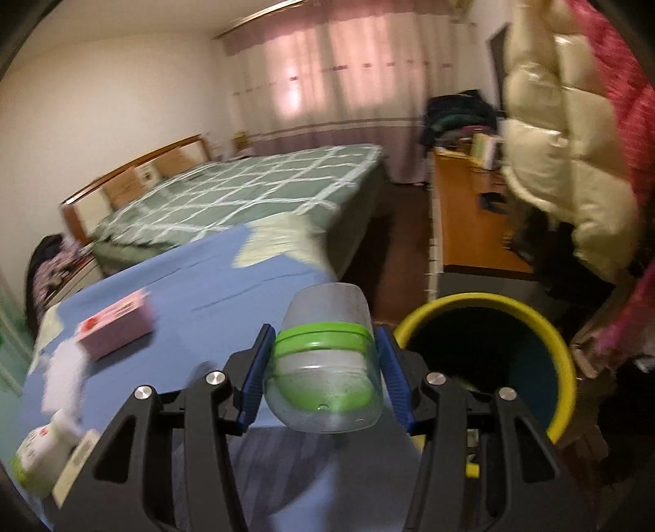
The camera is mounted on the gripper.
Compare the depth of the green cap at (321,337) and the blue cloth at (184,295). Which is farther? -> Looks like the blue cloth.
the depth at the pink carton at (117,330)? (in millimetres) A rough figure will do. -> Close to 222 mm.
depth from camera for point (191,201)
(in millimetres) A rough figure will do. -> The depth is 1464 mm.
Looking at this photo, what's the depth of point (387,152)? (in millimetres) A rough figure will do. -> Its depth is about 2524 mm.
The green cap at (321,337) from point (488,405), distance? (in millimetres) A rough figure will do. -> I'd say 71 mm.
